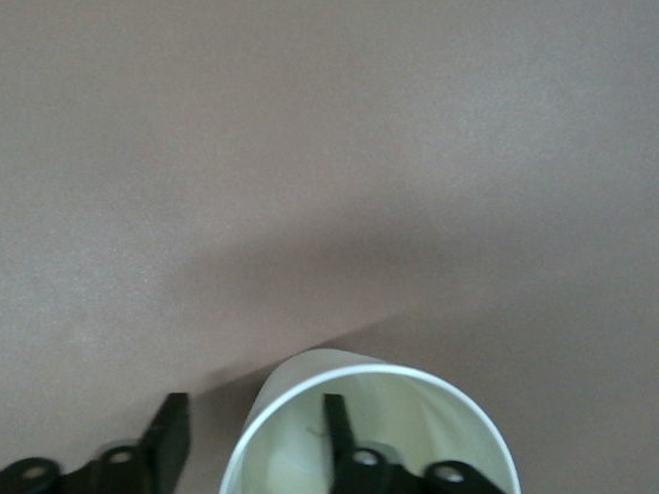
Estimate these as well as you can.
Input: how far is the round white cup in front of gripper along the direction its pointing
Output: 1.4 centimetres
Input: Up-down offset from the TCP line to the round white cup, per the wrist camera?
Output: up 0.3 centimetres
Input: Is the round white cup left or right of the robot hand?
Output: right
